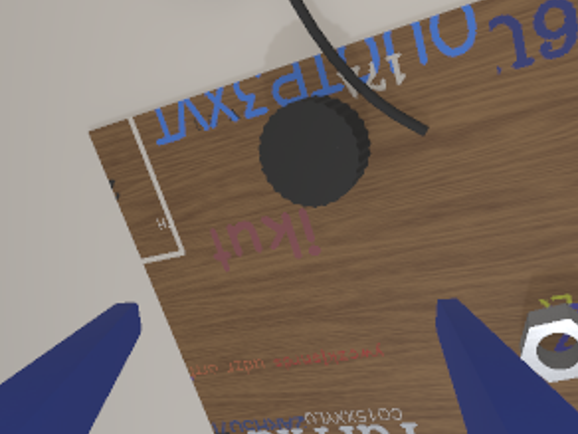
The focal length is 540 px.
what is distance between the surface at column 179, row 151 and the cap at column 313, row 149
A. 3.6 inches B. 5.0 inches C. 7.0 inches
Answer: A.
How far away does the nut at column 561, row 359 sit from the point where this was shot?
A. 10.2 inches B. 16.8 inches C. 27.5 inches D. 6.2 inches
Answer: A.
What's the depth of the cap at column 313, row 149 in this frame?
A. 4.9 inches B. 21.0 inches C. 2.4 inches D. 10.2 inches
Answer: D.
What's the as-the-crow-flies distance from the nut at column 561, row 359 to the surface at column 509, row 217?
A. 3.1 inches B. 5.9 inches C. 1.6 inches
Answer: A.
